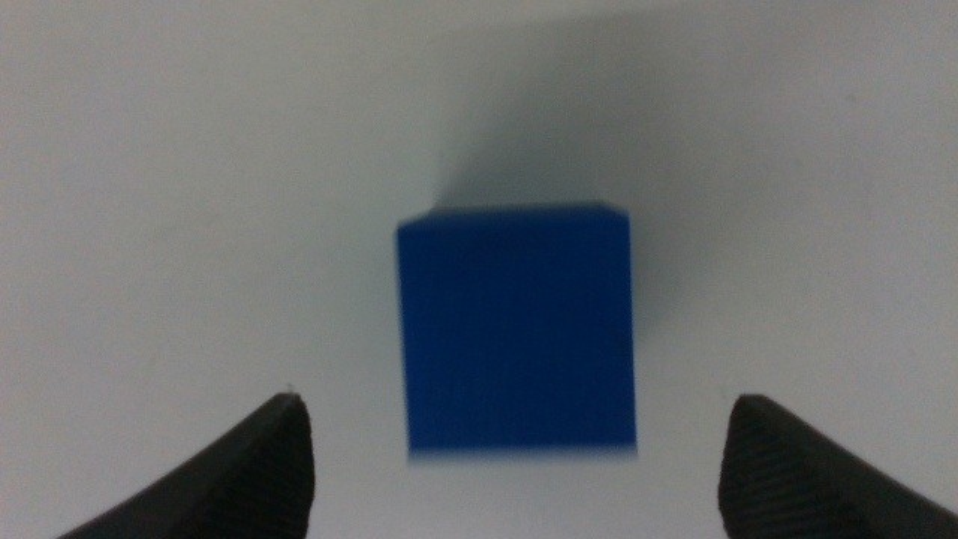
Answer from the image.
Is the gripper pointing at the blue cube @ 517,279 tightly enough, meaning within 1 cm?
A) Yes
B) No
B
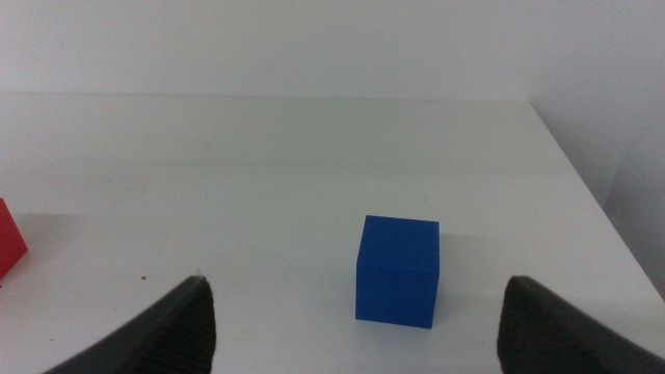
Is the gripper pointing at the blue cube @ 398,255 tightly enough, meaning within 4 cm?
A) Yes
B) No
B
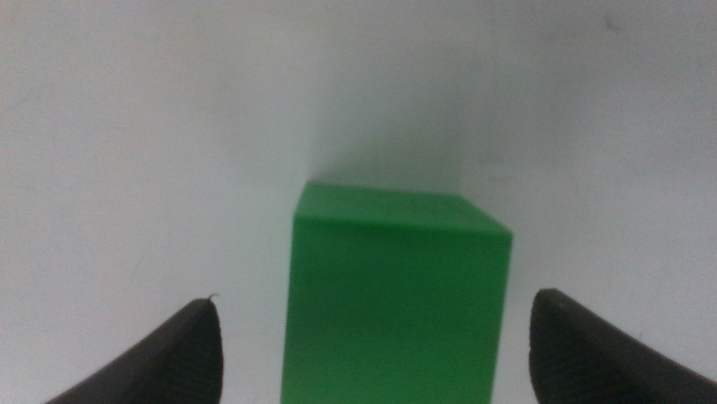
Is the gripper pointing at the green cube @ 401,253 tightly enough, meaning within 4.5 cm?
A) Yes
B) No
A
